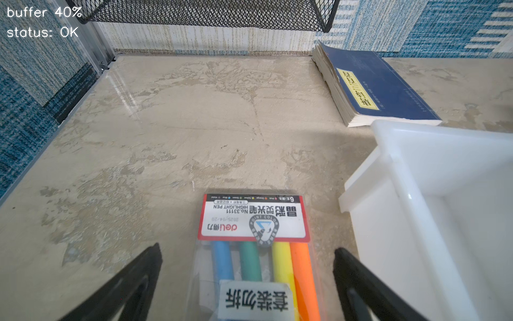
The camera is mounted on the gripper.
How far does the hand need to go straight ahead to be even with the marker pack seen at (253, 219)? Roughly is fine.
About 2 inches
